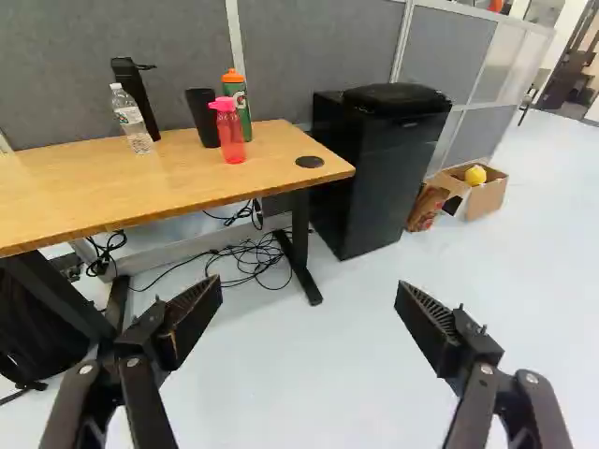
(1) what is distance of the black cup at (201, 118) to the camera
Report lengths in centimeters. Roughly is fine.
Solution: 74cm
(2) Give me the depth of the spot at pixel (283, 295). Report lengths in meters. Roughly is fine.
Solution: 1.16m
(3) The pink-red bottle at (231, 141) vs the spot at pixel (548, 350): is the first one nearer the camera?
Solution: yes
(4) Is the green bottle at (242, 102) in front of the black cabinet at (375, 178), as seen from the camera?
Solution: yes
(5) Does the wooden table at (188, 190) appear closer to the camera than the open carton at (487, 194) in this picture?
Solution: yes
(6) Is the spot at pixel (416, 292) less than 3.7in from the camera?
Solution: no
